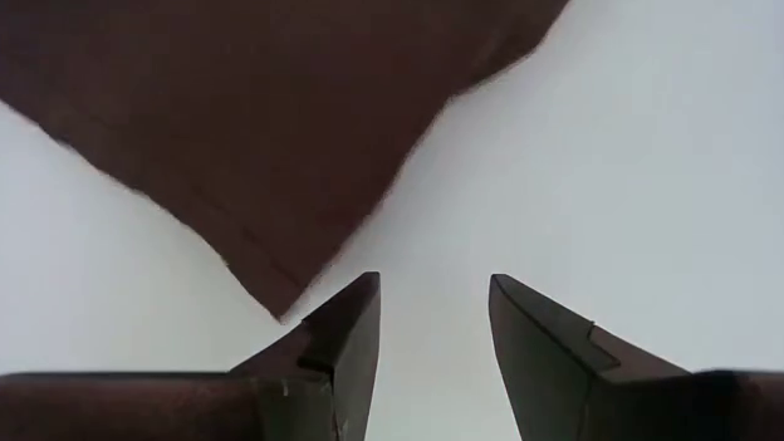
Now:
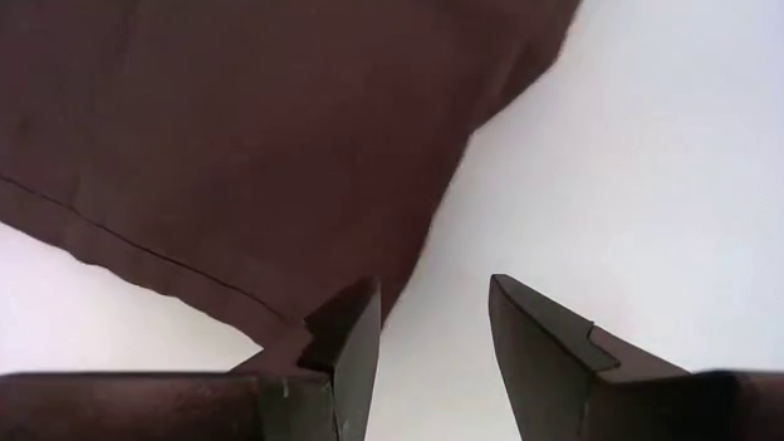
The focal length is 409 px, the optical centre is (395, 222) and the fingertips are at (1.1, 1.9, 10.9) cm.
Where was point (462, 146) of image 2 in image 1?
[440, 106]
